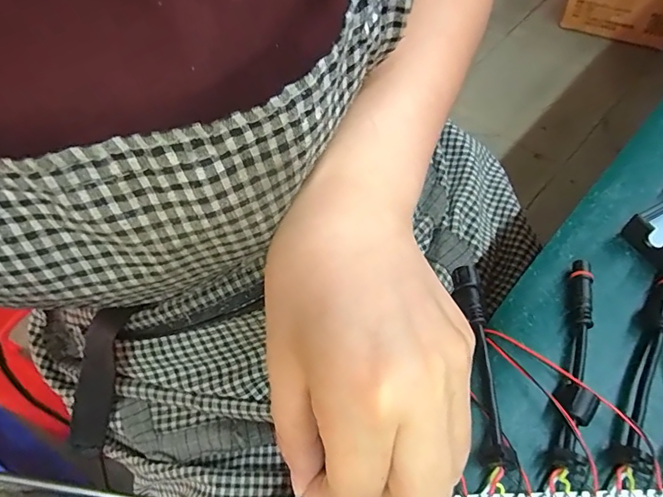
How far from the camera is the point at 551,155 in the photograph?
3.749 ft

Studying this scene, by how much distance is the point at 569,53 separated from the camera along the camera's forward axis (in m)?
1.361

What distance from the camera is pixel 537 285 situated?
0.216 metres

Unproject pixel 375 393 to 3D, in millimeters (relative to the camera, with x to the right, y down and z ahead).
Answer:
(12, 39, 120)

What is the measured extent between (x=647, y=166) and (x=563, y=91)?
4.076 feet

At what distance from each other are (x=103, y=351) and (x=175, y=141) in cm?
20.8

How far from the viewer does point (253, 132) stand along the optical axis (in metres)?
0.131

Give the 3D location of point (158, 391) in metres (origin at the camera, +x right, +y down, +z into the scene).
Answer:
(-0.117, 0.098, 0.307)

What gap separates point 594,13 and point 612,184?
1.396 metres

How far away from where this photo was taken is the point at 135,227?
0.147 meters

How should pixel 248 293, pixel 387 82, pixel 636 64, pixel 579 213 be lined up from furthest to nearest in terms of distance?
pixel 636 64 > pixel 248 293 > pixel 579 213 > pixel 387 82

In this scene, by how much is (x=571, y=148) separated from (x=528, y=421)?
45.61 inches

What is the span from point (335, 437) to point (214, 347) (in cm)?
18.4

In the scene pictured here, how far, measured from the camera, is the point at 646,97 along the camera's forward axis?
46.21 inches

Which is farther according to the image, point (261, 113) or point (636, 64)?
point (636, 64)

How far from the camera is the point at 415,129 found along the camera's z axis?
7.87 inches

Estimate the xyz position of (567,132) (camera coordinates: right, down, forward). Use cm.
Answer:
(64.2, -31.5, 120.7)

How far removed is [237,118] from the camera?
0.125 m

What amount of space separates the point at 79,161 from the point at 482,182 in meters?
0.332

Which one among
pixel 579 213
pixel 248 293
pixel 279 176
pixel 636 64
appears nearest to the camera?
pixel 279 176

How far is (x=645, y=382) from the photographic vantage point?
189mm

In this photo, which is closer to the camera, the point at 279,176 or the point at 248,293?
the point at 279,176

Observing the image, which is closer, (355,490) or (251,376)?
(355,490)
